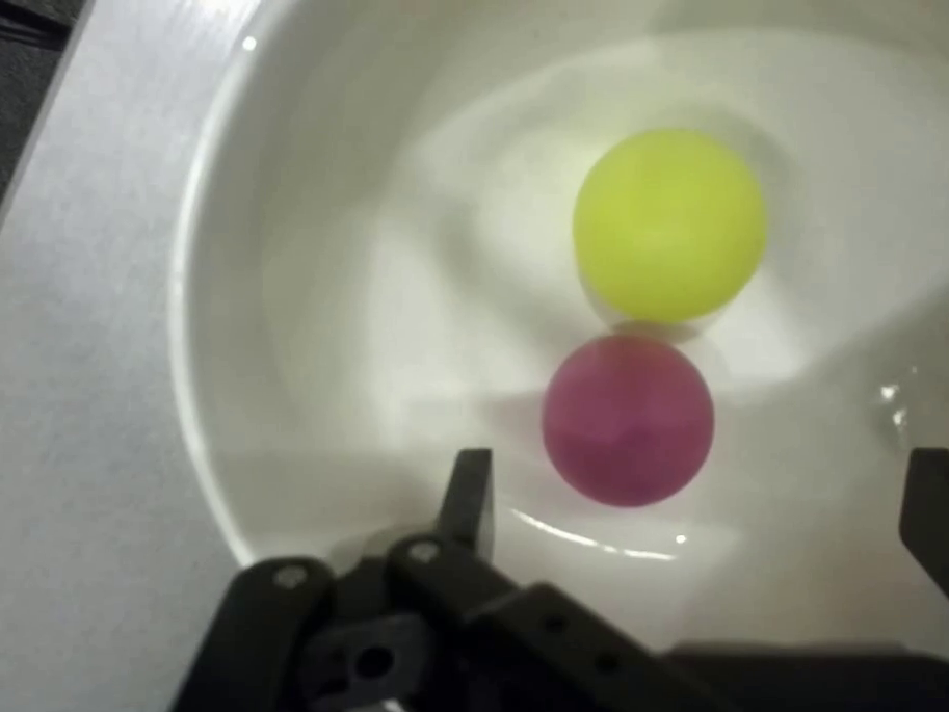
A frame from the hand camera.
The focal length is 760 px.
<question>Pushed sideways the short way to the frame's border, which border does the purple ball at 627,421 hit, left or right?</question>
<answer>right</answer>
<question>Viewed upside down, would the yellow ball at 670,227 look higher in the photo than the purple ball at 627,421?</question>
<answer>no</answer>
